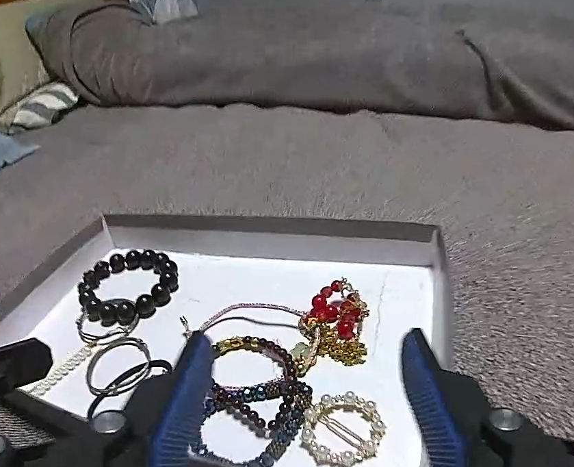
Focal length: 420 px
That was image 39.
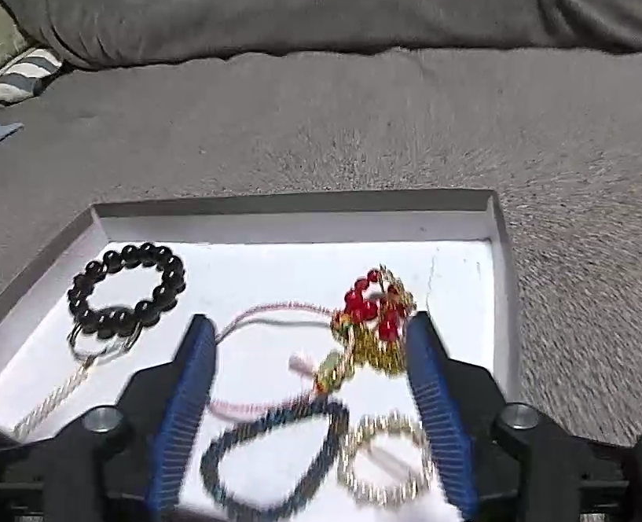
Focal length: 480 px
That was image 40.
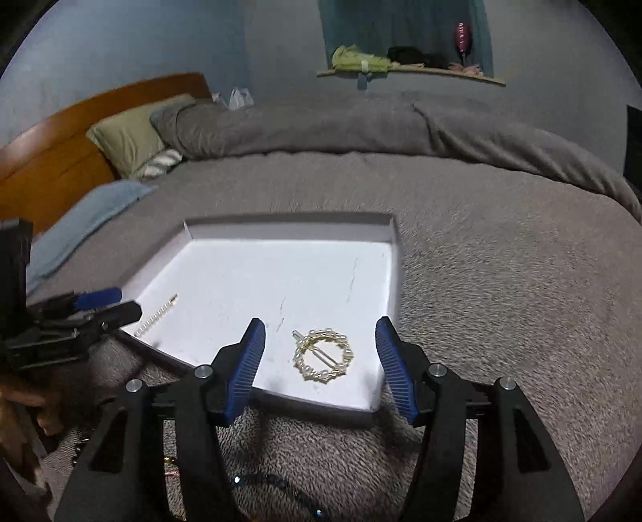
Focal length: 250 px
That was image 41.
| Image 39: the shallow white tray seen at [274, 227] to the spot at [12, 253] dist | 30.4 centimeters |
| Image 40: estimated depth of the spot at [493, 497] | 6.7 centimeters |
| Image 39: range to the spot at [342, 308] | 25.7 centimeters |
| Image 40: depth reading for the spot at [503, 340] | 19.8 centimeters |
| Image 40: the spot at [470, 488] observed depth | 6.9 centimeters |
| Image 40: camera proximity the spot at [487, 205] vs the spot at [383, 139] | The spot at [487, 205] |
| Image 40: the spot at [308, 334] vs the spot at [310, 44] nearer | The spot at [308, 334] |
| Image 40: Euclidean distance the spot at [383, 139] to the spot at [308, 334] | 21.5 centimeters |
